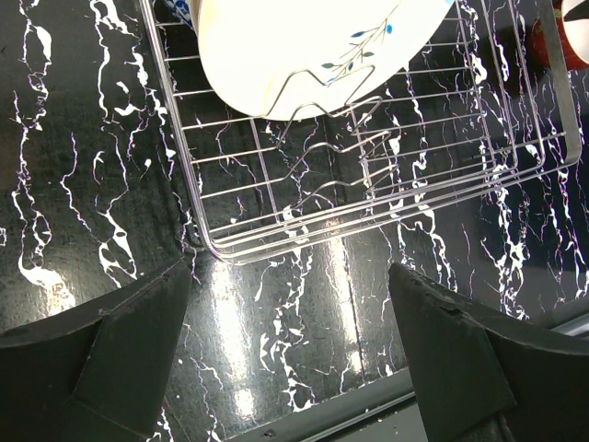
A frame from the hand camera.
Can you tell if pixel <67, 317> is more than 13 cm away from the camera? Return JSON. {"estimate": false}
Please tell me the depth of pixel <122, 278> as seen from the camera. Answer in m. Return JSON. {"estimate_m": 0.298}
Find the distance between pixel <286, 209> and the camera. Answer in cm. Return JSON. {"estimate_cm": 35.9}
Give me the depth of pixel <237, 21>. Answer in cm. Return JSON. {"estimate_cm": 23.1}
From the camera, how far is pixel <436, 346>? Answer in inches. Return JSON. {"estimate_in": 4.0}
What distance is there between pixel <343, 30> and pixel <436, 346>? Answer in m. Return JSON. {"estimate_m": 0.257}
